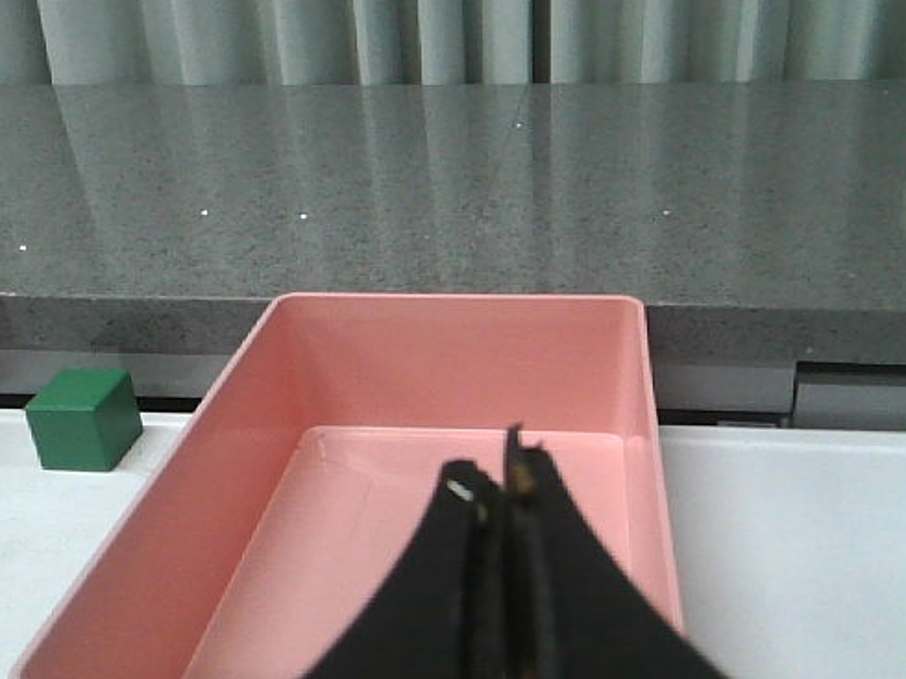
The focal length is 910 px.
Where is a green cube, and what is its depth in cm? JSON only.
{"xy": [84, 419], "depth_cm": 58.4}
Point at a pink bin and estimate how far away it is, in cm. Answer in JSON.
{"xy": [289, 496], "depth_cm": 56.5}
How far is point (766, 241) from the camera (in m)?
0.678
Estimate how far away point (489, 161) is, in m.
0.879
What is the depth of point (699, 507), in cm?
54.9
